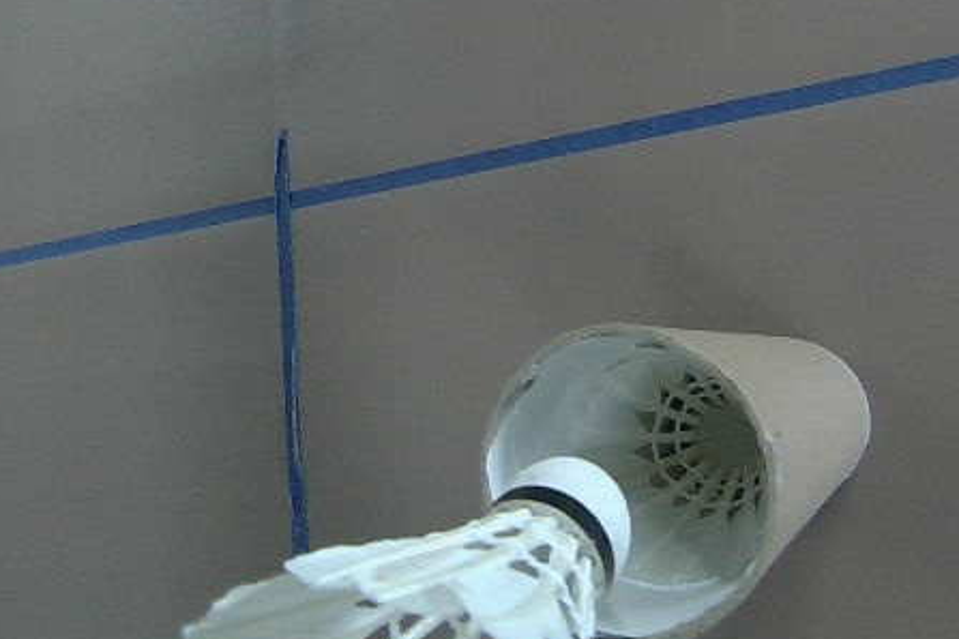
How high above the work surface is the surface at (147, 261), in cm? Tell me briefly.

Relative to the work surface, the height of the surface at (147, 261) is 0 cm.

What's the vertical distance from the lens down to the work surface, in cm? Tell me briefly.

The lens's height over the work surface is 45 cm.

